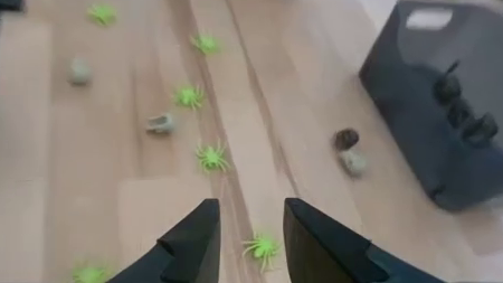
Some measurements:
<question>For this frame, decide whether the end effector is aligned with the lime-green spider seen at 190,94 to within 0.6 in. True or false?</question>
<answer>false</answer>
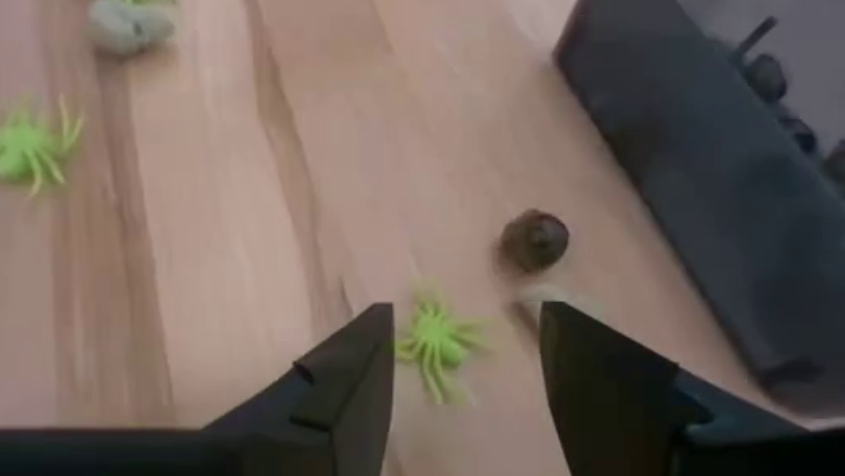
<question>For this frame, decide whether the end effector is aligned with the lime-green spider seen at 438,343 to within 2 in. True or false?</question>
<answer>true</answer>
